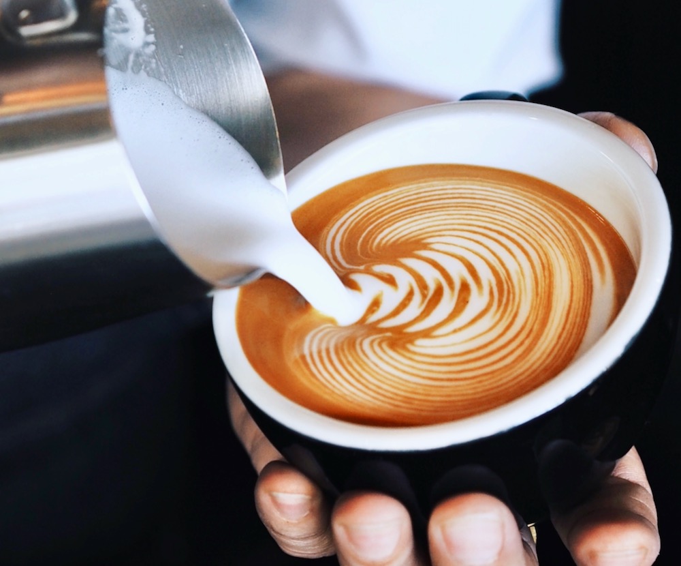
The depth at the cup rim is 0.23m.
The spot at (x=219, y=83) sits 0.30m from the camera.
Along the camera's viewing axis, the spot at (x=318, y=425) is 0.25m out.
From where the picture was taken, the spot at (x=358, y=395) is about 0.27m away.
The spot at (x=145, y=94) sits 0.29m from the camera.
